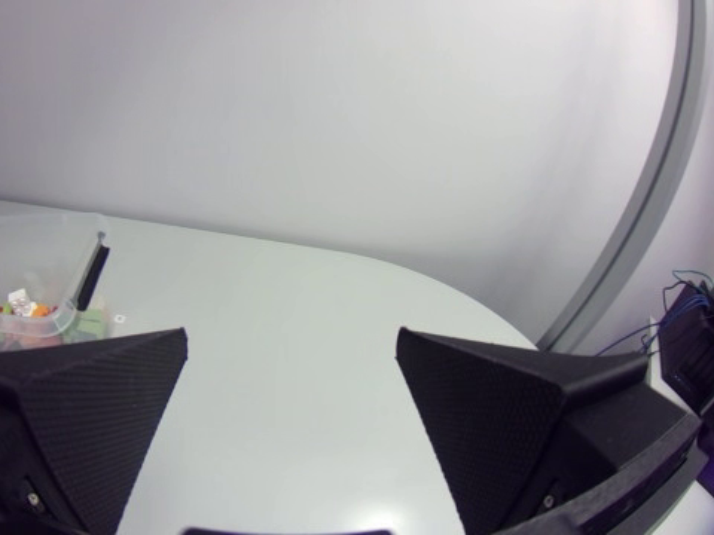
Comparing the spot at <192, 152> and the spot at <362, 231>, the more distant object is the spot at <362, 231>.
Checking the spot at <356, 507> against the spot at <127, 247>, the farther from the camera turns out to be the spot at <127, 247>.
Between the spot at <304, 500> and the spot at <91, 124>, the greater distance from the camera belongs to the spot at <91, 124>.
